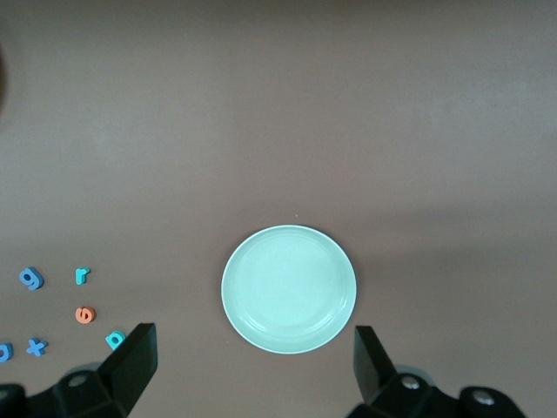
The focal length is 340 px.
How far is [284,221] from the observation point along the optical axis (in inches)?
19.81

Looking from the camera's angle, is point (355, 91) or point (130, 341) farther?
point (355, 91)

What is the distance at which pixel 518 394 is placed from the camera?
529mm

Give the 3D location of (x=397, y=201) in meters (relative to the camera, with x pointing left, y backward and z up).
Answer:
(-0.172, -0.496, 0.013)

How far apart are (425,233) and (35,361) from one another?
2.130ft

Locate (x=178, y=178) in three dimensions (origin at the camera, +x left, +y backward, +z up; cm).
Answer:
(15.0, -49.6, 4.8)

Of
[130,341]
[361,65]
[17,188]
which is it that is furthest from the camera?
[17,188]

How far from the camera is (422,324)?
51.9 cm

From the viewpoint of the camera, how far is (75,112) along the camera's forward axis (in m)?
0.48

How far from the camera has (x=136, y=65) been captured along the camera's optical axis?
1.553 feet

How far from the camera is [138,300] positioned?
1.719ft

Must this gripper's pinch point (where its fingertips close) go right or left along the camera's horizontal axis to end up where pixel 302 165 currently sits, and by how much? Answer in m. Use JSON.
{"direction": "right", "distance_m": 0.042}

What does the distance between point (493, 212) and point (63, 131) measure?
2.118 ft

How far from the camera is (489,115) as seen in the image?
1.567 ft

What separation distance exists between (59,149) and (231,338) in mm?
384

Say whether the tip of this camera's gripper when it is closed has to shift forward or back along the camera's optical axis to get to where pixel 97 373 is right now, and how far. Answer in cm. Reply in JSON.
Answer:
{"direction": "back", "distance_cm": 5.1}

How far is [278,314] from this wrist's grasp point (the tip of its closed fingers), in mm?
370

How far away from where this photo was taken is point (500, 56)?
46.6 centimetres

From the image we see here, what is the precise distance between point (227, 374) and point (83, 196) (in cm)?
35.6

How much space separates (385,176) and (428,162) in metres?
0.07

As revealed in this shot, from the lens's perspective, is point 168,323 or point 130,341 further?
point 168,323

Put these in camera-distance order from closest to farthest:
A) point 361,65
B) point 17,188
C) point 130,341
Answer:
point 130,341
point 361,65
point 17,188

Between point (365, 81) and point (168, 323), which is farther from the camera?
point (168, 323)

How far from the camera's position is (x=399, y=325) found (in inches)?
20.50

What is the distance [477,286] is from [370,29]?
16.17 inches

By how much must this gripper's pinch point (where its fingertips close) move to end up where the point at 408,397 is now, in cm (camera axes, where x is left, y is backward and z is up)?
(-4.8, 6.6, 0.5)

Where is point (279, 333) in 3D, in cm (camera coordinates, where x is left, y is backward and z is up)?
(0.1, -52.0, -19.0)
